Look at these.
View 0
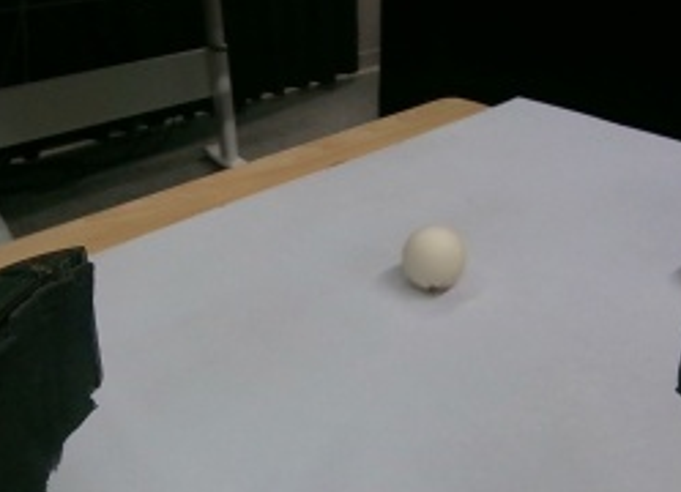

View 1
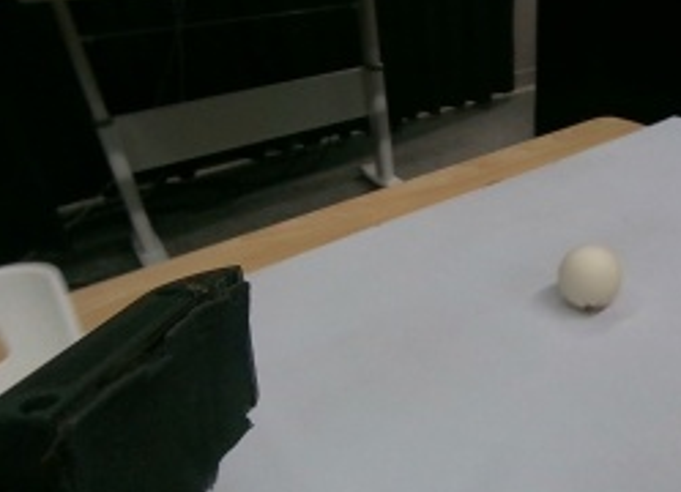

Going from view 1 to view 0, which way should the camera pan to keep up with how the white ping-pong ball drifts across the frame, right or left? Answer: Left.
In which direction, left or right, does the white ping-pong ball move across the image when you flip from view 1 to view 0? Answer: Left.
